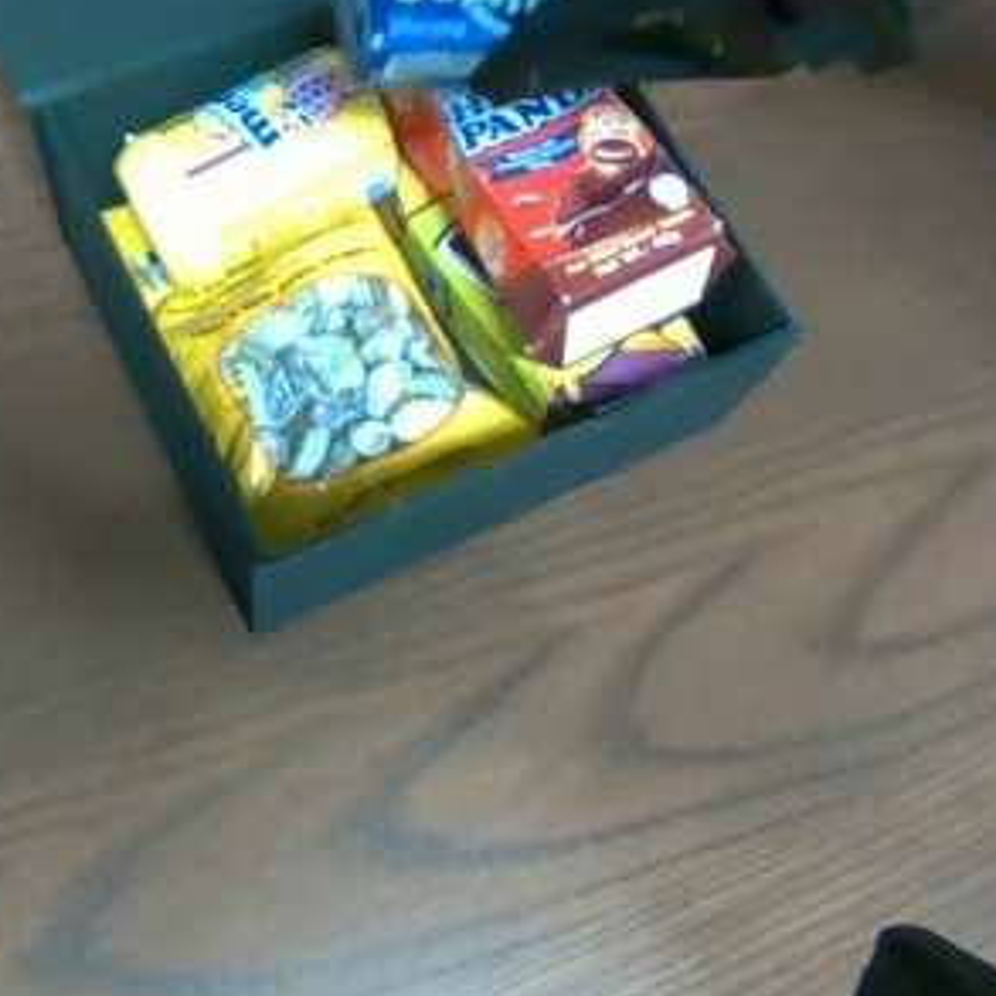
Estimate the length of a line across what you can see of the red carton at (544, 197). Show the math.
Actual span ≈ 6.7 cm
Edges: (473, 243), (651, 130)
Span in the image = sqrt((651 - 473)^2 + (243 - 130)^2) = 211 px
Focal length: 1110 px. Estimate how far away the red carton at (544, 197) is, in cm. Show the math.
Distance = focal length * actual span / span in the image = 1110 * 6.7 / 211 = 35.2 cm
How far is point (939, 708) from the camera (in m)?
0.41
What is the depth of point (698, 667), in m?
0.41
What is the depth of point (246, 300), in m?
0.40
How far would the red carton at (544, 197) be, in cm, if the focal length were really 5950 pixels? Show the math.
Distance = focal length * actual span / span in the image = 5950 * 6.7 / 211 = 188.9 cm
